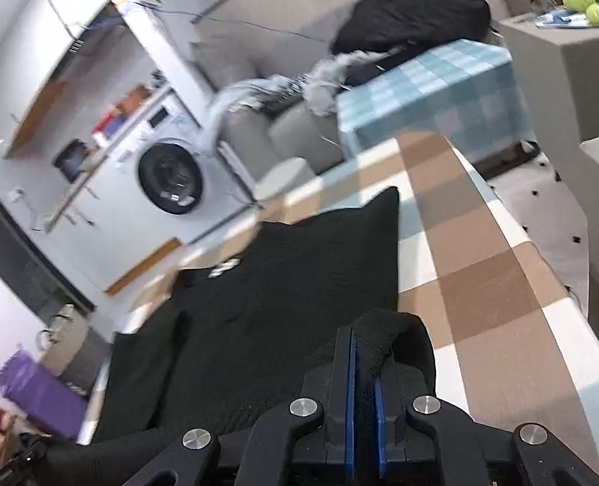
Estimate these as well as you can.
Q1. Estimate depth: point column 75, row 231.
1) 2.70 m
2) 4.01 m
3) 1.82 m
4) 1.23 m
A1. 1

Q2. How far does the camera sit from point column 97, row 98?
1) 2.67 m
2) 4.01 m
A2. 1

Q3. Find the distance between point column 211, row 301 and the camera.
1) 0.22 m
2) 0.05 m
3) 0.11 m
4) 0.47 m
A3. 4

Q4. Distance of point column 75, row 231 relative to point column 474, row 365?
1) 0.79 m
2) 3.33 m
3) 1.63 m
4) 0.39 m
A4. 2

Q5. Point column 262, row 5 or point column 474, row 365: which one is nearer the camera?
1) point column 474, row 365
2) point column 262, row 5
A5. 1

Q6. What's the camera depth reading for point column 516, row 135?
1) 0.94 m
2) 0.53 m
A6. 1

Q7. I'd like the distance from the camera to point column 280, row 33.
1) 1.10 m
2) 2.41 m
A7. 2

